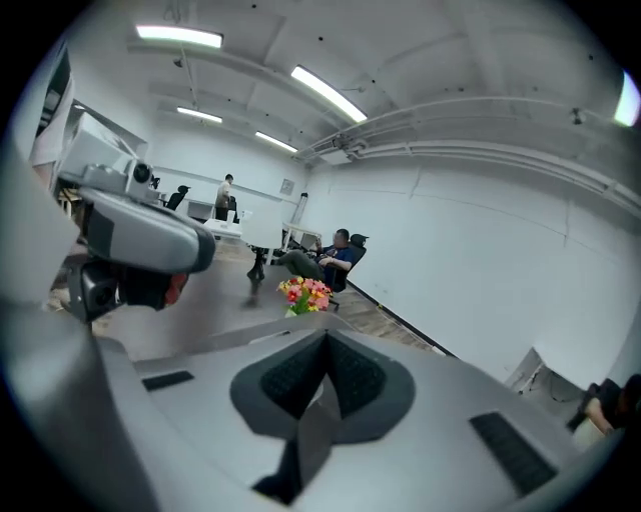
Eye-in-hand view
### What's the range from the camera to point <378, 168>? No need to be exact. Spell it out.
Three hundred two centimetres

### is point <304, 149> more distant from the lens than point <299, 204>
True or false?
False

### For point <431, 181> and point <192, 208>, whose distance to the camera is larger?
Point <192, 208>

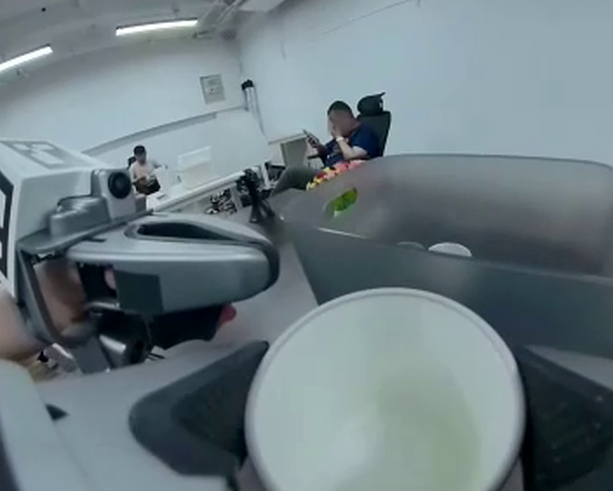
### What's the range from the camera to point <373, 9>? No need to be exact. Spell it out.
Two hundred twenty-three centimetres

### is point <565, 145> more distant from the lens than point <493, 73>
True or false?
False

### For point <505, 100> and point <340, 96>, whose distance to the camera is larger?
Point <340, 96>

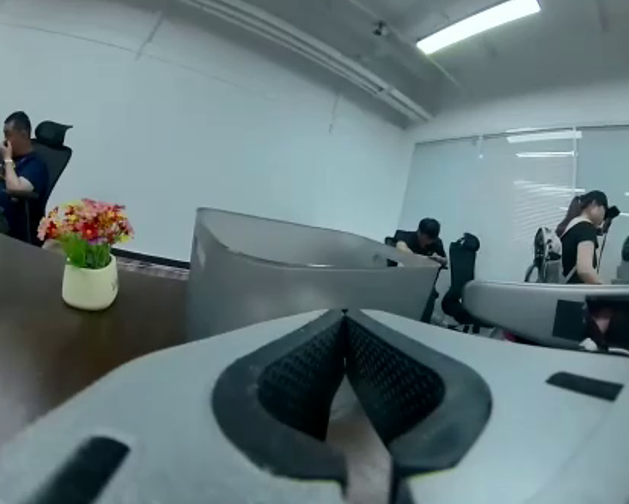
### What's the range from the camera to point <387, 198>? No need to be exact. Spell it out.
Three hundred thirty centimetres

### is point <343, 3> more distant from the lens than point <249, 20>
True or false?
True

